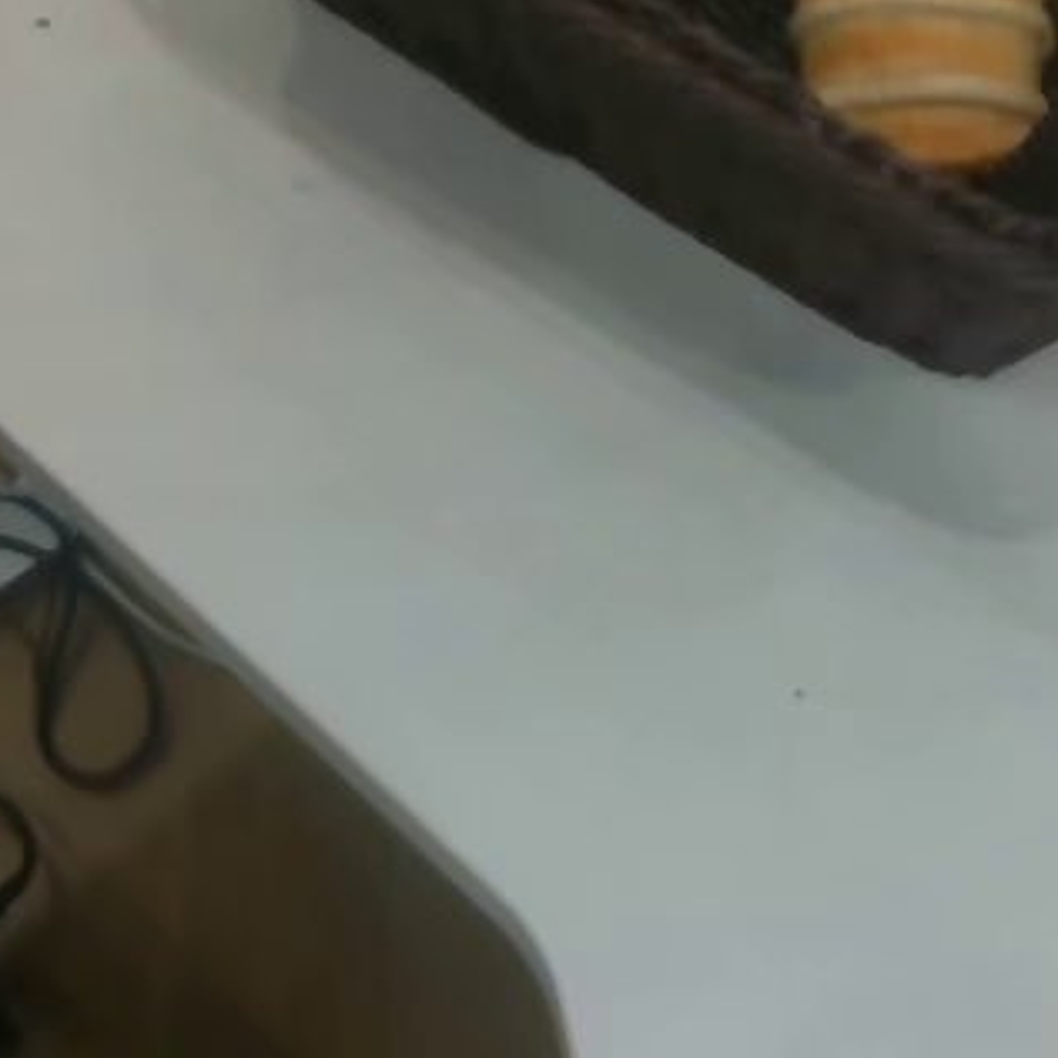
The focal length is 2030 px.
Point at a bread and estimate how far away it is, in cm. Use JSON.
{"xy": [922, 28], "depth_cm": 47.0}
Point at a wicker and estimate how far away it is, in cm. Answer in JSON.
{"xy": [607, 15], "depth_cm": 42.4}
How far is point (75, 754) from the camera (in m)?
1.281
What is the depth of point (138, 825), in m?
1.263
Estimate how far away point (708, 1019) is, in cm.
43.0
